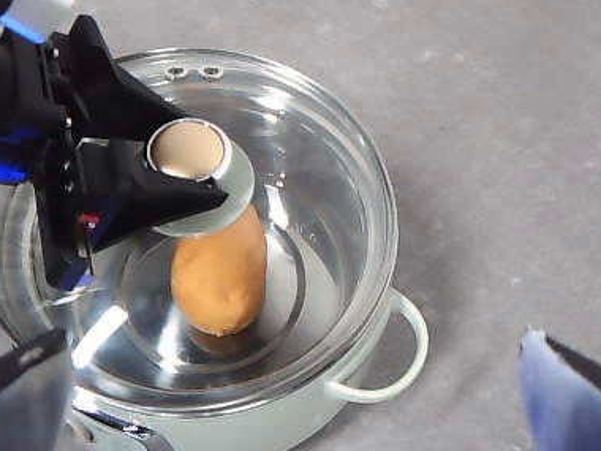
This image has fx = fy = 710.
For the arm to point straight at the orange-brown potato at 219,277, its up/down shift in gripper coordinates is 127 millimeters down.
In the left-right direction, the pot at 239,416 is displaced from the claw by 30 millimeters left.
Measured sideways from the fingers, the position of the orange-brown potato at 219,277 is 49 millimeters left.
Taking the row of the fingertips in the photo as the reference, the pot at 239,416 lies below it.
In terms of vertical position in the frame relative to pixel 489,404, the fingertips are further up.
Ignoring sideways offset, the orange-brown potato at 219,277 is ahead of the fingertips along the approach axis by 280 millimeters.
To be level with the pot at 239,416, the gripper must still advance 193 millimeters.
